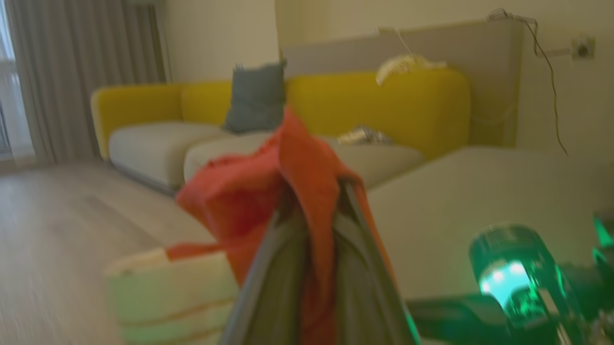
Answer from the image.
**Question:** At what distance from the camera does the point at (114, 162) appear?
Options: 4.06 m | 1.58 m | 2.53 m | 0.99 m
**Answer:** 2.53 m

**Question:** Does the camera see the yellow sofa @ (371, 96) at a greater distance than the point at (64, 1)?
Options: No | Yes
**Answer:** No

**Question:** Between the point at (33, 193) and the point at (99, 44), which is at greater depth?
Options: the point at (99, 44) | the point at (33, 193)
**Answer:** the point at (99, 44)

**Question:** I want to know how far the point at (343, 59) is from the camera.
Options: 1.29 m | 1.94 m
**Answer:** 1.94 m

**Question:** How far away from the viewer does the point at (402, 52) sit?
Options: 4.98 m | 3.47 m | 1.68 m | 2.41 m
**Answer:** 1.68 m

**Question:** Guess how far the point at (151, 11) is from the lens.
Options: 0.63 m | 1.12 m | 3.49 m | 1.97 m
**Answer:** 3.49 m

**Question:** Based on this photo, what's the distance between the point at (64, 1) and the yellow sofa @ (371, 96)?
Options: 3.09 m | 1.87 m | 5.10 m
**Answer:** 3.09 m

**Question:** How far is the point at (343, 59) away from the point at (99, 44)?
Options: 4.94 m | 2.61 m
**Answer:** 2.61 m

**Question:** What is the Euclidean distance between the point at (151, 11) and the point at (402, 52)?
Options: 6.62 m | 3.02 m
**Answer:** 3.02 m

